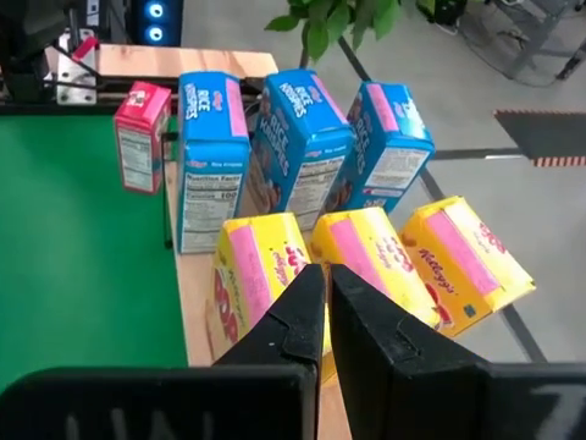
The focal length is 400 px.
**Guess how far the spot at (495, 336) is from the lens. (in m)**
1.496

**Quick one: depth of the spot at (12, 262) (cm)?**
43.6

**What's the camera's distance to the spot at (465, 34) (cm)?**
308.3

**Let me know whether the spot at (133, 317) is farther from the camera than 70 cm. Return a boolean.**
false

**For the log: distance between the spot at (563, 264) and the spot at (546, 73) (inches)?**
76.4

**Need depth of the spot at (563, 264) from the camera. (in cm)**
180.9

